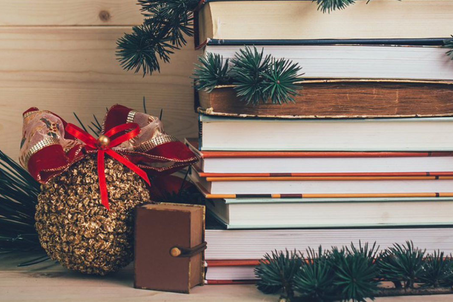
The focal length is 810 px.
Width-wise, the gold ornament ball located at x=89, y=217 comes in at 3.4 inches.
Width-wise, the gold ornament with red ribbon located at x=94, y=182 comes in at 5.0 inches.
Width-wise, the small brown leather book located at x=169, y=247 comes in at 2.0 inches.
